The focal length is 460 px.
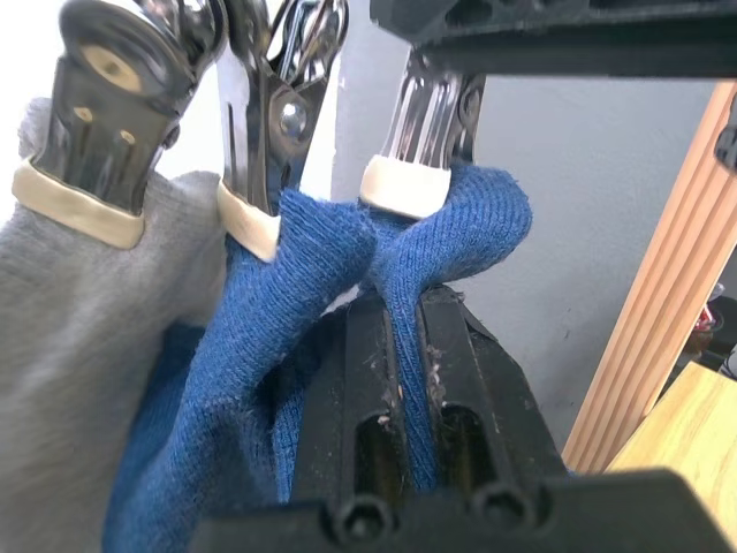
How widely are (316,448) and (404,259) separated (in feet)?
0.132

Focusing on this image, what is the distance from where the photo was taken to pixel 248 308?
82mm

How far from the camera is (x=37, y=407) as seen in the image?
90mm

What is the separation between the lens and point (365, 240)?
3.00 inches

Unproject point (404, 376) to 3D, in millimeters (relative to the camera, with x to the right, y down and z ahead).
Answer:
(4, 17, 77)

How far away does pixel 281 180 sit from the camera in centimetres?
9.2

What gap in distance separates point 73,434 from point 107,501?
0.82 inches

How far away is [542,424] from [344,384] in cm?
3.0

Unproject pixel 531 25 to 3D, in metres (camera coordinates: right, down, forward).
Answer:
(0.022, -0.035, 0.065)

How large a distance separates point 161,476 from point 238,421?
0.025 meters

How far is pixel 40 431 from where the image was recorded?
9.3 cm

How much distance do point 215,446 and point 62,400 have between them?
3.7 cm

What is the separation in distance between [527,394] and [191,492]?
0.066 meters

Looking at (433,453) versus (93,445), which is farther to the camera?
(93,445)

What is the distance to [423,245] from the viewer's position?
9.0 centimetres

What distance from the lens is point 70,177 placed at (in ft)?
0.251

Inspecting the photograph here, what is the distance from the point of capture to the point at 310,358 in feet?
0.270

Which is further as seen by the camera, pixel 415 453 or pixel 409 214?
pixel 409 214

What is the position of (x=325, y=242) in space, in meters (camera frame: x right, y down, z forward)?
(-0.009, -0.005, 0.076)

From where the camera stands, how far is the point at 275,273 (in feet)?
0.263
